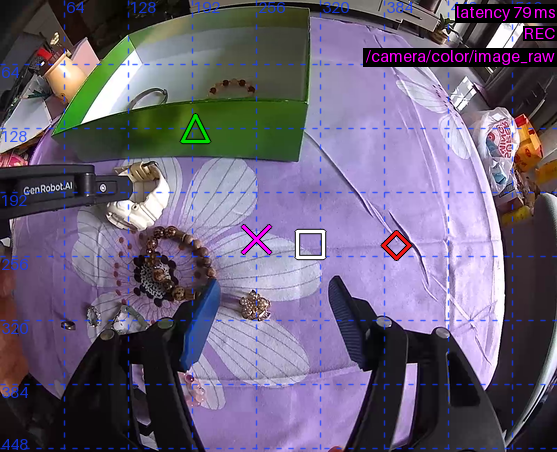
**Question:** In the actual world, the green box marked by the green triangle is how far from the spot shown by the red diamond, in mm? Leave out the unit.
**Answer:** 188

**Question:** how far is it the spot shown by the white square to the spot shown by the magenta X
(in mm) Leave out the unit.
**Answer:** 42

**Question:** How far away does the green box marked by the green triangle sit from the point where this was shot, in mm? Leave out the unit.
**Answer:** 140

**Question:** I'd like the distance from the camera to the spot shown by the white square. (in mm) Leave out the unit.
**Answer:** 165

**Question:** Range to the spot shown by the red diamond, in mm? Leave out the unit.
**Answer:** 164

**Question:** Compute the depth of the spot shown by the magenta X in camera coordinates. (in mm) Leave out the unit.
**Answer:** 167

